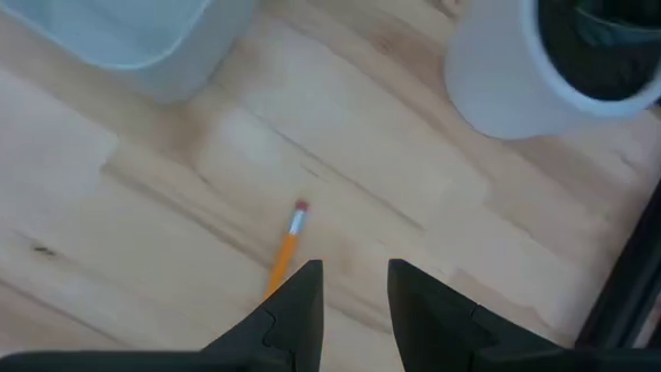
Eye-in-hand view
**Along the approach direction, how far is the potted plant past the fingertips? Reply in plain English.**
Projected onto the approach axis, the distance from the fingertips to the potted plant comes to 9.2 cm.

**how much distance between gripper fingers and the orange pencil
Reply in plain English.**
The Euclidean distance from the gripper fingertips to the orange pencil is 11.6 cm.

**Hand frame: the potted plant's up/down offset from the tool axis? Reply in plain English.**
Viewed through the wrist-mounted camera, the potted plant is displaced vertically from the gripper's boresight by 5.9 cm up.

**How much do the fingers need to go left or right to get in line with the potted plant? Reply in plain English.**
The side offset from the fingertips to the potted plant works out to 10.5 cm to the right.

